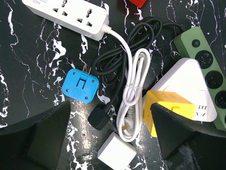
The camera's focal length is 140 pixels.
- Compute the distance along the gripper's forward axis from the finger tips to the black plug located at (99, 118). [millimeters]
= 37
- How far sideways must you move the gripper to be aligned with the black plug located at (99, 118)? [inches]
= left by 0.9
